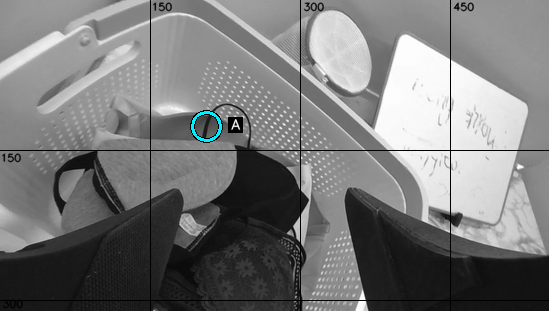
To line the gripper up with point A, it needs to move 79 millimetres left.
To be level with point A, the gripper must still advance 176 millimetres.
